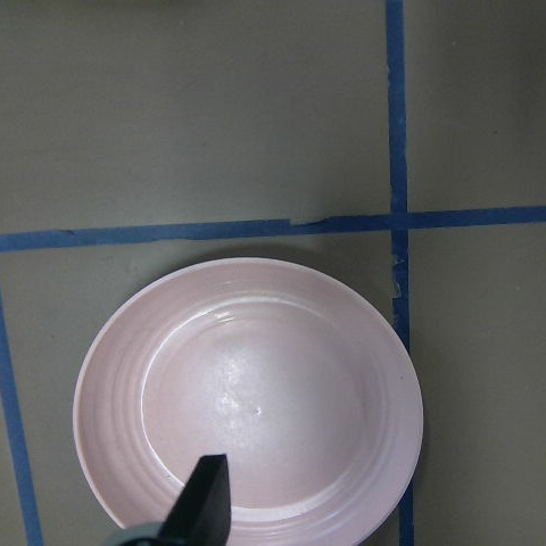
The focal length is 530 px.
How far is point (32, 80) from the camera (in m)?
0.289
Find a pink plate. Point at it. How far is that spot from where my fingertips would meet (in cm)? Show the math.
Where the fingertips would meet: pixel (386, 464), depth ≈ 16.0 cm
Pink plate: pixel (255, 361), depth ≈ 32.4 cm
Ahead = object depth - fingertip depth = 32.4 - 16.0 = 16.4 cm
Right of the fingertips ≈ -6.8 cm
Down from the fingertips ≈ -0.5 cm
Straight-line distance = sqrt(ahead^2 + right^2 + down^2) = sqrt(16.4^2 + (-6.8)^2 + (-0.5)^2) = 17.8 cm
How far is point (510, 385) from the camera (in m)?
0.339
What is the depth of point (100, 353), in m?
0.302
